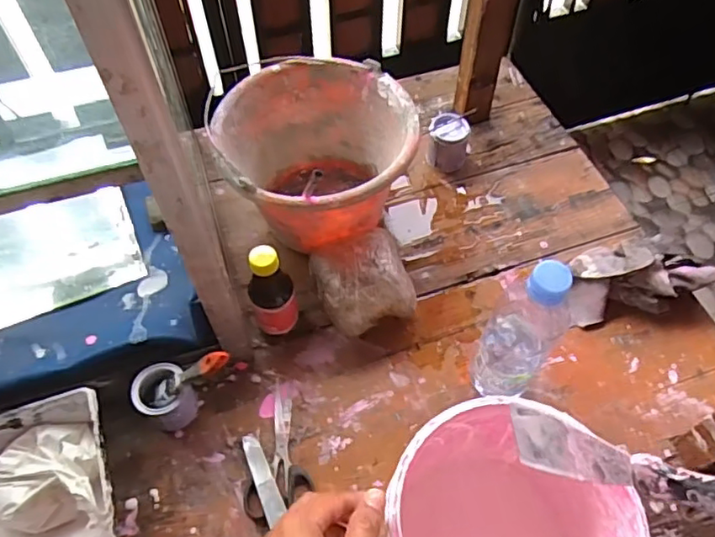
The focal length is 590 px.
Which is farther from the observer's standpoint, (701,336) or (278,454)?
(701,336)

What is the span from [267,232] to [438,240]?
0.766 ft

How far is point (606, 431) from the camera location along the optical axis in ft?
2.132

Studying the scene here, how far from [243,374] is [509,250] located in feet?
1.252

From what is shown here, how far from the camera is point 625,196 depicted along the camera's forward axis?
1801 mm

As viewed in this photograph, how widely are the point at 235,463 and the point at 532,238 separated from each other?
0.473 m

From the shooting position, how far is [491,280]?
75.7cm

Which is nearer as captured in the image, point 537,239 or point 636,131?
point 537,239

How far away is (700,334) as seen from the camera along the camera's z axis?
0.715m

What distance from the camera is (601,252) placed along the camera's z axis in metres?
0.732

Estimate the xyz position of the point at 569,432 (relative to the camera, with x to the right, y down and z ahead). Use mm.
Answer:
(142, 109, 394)

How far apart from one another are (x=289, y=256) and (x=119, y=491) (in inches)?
13.47

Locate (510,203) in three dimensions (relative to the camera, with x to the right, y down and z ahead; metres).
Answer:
(0.214, -0.091, 0.826)

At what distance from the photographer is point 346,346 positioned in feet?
2.349

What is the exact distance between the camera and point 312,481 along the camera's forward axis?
620 millimetres

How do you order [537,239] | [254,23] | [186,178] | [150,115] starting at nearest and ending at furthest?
1. [150,115]
2. [186,178]
3. [537,239]
4. [254,23]

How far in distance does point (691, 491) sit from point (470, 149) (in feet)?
2.093

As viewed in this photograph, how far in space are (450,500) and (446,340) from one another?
188mm

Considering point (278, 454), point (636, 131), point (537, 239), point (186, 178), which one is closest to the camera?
point (186, 178)

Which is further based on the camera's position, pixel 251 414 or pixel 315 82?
pixel 315 82

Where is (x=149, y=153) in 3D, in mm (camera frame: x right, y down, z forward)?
(-142, -78, 402)

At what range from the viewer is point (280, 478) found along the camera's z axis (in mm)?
621

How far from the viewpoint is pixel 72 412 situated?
615mm
